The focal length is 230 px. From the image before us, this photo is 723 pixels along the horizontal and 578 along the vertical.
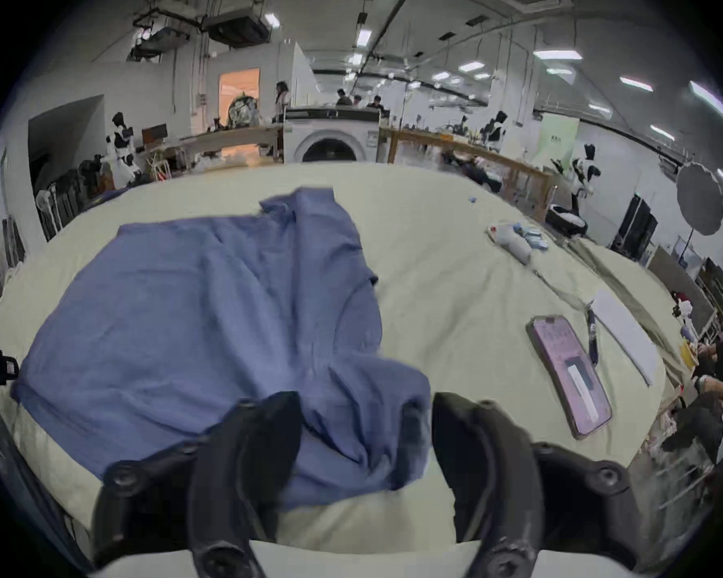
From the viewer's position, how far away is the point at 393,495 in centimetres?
11.8

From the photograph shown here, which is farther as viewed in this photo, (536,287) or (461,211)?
(461,211)

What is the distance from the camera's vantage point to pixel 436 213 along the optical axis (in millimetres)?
489

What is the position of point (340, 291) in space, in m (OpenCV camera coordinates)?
(-0.023, 0.003, 0.249)

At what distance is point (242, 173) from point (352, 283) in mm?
775

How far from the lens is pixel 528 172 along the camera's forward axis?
1.402 meters

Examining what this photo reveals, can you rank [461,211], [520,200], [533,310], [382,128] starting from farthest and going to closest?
[520,200], [382,128], [461,211], [533,310]

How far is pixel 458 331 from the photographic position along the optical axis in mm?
234

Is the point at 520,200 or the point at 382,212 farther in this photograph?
the point at 520,200

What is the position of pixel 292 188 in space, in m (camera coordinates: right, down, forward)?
(-0.184, -0.269, 0.558)

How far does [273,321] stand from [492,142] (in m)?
4.555

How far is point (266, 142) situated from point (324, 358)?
1.690 m

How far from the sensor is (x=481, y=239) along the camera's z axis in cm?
41.5

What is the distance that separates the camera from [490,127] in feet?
9.958

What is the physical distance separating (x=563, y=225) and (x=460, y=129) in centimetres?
443.3

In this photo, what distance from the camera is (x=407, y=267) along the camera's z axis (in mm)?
314

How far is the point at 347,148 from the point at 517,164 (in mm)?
1319

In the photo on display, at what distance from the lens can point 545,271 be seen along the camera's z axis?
357 millimetres

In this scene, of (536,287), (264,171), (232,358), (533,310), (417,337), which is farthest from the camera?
(264,171)

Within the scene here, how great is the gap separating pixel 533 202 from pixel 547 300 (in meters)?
5.005

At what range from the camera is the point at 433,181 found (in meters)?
0.759

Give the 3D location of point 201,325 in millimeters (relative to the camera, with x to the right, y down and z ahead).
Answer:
(-178, 40, 213)

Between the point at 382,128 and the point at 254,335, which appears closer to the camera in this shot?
the point at 254,335
